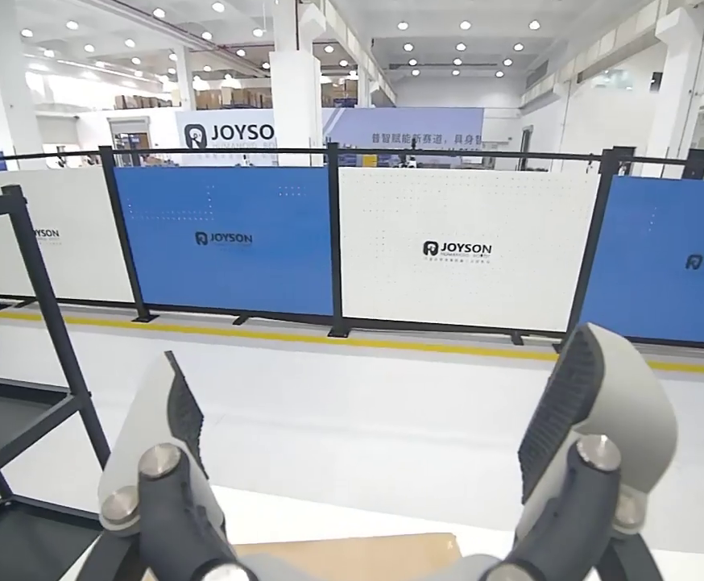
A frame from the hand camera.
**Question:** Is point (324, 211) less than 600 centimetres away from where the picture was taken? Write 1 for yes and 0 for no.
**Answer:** 1

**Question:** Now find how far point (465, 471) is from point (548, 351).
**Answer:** 118 centimetres.

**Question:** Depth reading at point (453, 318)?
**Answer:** 246 centimetres.

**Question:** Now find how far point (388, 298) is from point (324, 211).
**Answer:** 68 centimetres.

